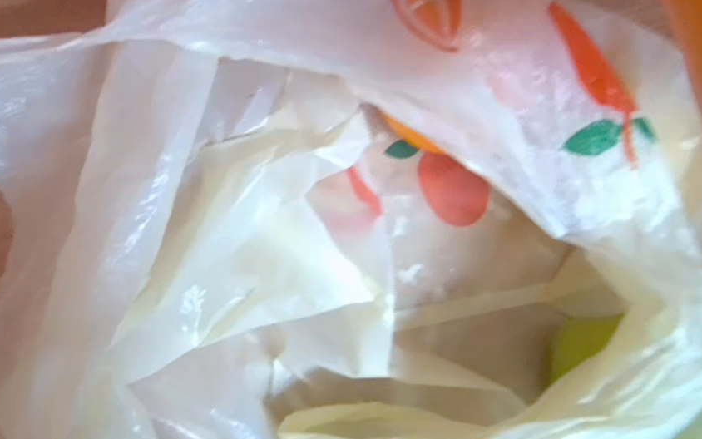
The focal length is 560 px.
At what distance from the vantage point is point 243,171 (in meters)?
0.179

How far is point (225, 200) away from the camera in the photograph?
0.180 metres

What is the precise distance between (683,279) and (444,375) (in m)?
0.096

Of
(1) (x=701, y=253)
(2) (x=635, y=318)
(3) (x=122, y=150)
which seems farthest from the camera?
(1) (x=701, y=253)

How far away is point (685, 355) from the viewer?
21.9cm

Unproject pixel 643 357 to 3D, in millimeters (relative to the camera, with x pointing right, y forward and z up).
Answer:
(92, 221, -41)

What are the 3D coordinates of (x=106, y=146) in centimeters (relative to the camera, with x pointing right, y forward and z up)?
(-6.9, 14.6, 1.9)

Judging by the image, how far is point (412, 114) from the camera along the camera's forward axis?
0.213 m

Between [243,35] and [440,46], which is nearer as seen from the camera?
[243,35]

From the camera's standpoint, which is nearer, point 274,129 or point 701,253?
point 274,129

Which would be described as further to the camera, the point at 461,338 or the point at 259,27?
the point at 461,338

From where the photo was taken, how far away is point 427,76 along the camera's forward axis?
0.672 feet

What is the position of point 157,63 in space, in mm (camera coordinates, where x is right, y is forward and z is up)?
(-54, 146, 41)

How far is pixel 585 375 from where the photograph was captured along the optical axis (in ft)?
0.769

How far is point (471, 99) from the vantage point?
0.737 feet

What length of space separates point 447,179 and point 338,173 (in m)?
0.127

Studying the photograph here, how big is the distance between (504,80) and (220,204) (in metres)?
0.125

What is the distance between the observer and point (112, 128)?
147mm

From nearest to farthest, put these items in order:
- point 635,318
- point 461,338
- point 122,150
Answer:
point 122,150 → point 635,318 → point 461,338

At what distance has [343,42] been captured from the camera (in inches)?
6.99

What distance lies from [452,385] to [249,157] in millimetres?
146

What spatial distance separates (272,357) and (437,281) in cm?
9.4

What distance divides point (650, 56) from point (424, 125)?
4.53 inches
